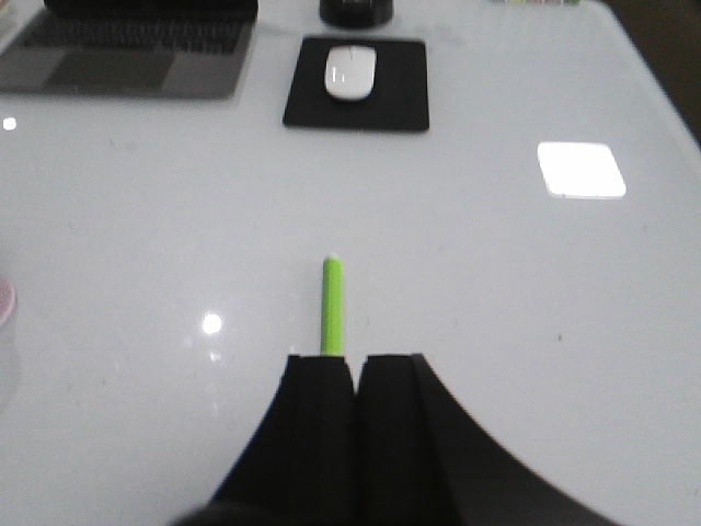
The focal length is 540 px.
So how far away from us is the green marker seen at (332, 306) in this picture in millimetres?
438
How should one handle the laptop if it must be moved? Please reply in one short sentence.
Close the lid gently and lift it by its base with both hands.
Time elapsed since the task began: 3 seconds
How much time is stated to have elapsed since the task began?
3 seconds
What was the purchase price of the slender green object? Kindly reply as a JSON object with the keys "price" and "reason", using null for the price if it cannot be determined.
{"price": null, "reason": "The price cannot be determined from the photo."}
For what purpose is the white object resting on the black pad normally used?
Moving a computer's pointer and clicking
